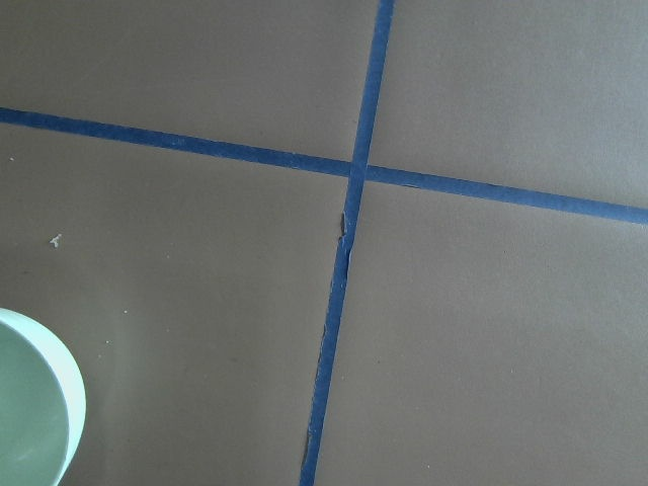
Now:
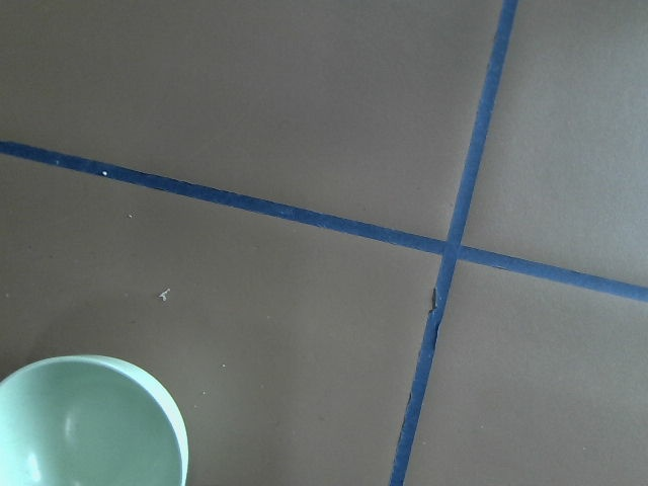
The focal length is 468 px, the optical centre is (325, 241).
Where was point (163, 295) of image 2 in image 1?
[54, 241]
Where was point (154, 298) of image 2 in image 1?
[45, 245]
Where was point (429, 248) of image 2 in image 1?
[334, 170]
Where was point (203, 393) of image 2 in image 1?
[107, 342]
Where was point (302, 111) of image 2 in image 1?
[185, 30]
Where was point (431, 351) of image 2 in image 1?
[344, 281]
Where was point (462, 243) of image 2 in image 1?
[368, 163]
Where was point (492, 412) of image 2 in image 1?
[413, 340]
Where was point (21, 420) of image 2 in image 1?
out of view
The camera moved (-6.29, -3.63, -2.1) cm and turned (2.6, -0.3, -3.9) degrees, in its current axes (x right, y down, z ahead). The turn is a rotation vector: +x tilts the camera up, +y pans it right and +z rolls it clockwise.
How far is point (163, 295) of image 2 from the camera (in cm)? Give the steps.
Same point in image 1: (54, 241)
Lens distortion: small
With the camera's turn undone = (54, 241) rotated by (-2.6, 0.3, 3.9) degrees = (57, 244)
Parallax in x = 57 − 163 = -106 px
Pixels from centre = 57 − 325 = -268 px
Depth = (focal length × move right − pixels from centre × move ahead) / parallax = (468 × (-6.29) − (-268) × (-2.1)) / (-106) = (-2943.72 − 562.8) / (-106) = -3506.52 / (-106) = 33.1 cm
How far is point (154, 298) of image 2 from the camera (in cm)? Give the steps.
Same point in image 1: (45, 245)
Lens distortion: small
With the camera's turn undone = (45, 245) rotated by (-2.6, 0.3, 3.9) degrees = (48, 247)
Parallax in x = 48 − 154 = -106 px
Pixels from centre = 48 − 325 = -277 px
Depth = (focal length × move right − pixels from centre × move ahead) / parallax = (468 × (-6.29) − (-277) × (-2.1)) / (-106) = (-2943.72 − 581.7) / (-106) = -3525.42 / (-106) = 33.3 cm
